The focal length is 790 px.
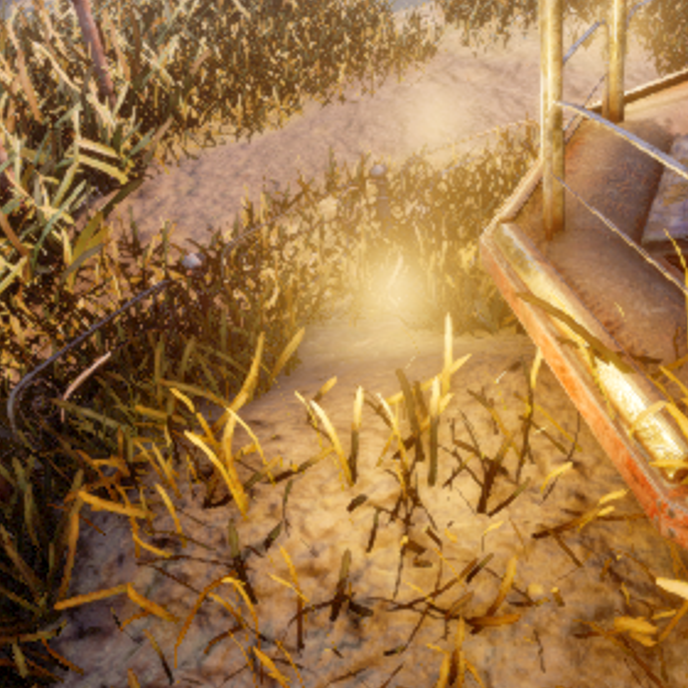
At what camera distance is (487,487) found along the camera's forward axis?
8.99 ft

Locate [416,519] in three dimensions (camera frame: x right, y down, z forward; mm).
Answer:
(272, 665, 2891)

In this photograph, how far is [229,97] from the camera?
922 cm

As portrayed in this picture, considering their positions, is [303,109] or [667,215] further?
[303,109]

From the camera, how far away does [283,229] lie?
267 inches

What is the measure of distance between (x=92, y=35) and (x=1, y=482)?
616cm

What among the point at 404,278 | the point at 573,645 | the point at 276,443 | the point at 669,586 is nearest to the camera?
the point at 669,586

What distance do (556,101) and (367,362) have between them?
1.70 m

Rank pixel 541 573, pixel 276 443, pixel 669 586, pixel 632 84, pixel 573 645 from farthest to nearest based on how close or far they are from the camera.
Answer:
pixel 632 84, pixel 276 443, pixel 541 573, pixel 573 645, pixel 669 586

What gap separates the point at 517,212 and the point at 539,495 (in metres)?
1.62

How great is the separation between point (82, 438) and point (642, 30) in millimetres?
8261

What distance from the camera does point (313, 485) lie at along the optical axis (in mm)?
3153

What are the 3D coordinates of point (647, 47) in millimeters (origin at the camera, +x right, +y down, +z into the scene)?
(3617, -3479, 9677)

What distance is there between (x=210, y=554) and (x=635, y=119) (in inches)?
162

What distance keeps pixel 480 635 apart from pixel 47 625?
67.9 inches

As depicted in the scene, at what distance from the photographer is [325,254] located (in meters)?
6.78

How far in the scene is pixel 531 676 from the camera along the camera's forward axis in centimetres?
243

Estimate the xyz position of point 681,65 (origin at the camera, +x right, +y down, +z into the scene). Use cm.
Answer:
(380, -309, 912)

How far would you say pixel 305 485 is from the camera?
316 centimetres

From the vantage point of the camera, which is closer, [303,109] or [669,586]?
[669,586]

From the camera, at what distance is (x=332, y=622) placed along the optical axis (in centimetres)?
265

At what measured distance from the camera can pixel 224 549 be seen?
9.79ft

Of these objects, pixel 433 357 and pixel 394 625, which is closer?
pixel 394 625
